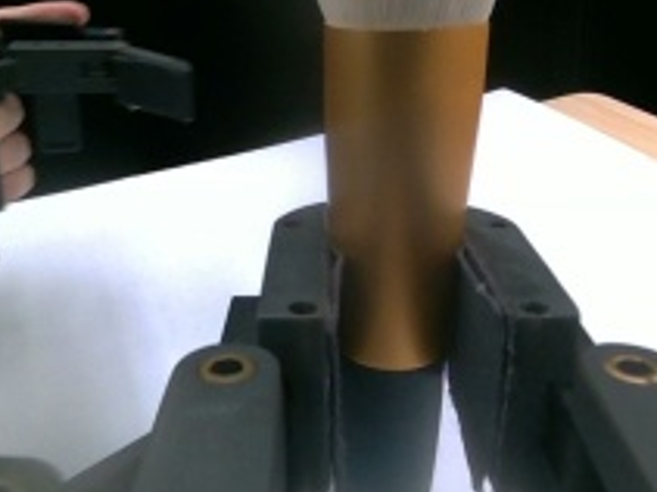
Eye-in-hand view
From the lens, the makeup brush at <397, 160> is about 8.6 cm away.
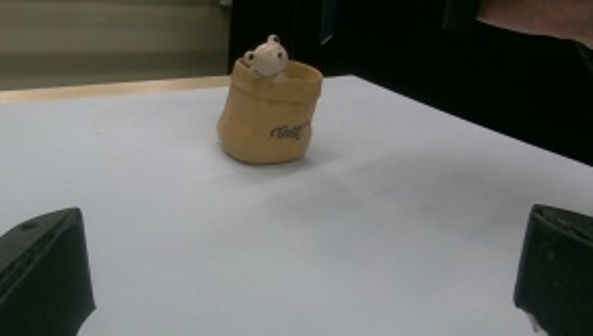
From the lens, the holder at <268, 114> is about 36.1 cm away.
